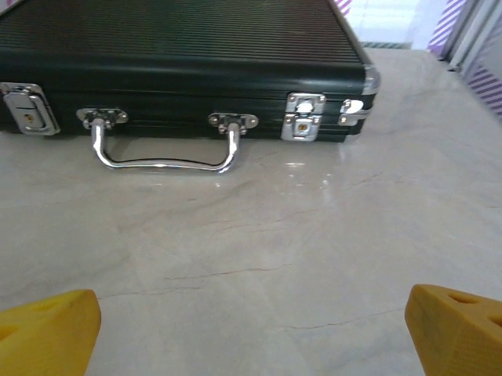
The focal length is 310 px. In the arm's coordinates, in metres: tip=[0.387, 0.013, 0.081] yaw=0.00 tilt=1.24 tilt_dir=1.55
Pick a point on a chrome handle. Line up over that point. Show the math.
Chrome handle: pixel (163, 164)
Going straight down, the gripper lands at: (242, 370)
Error right in the image ≈ -0.059 m
Error up in the image ≈ 0.126 m
Image right, in the arm's axes = (cos(yaw), sin(yaw)) = (cos(0.00), sin(0.00)) = (1.000, 0.000)
Image up, in the arm's axes = (-sin(yaw), cos(yaw)) = (0.000, 1.000)
Move = error right · image right + error up · image up = -0.059 · (1.000, 0.000) + 0.126 · (0.000, 1.000) = (-0.059, 0.126) m
New position = tip + move = (0.387, 0.013) + (-0.059, 0.126) = (0.328, 0.139) m
Distance to move = √((-0.059)² + 0.126²) = 0.139 m
Lined up already (within 0.02 m)? 0.139 ≥ 0.02, so no
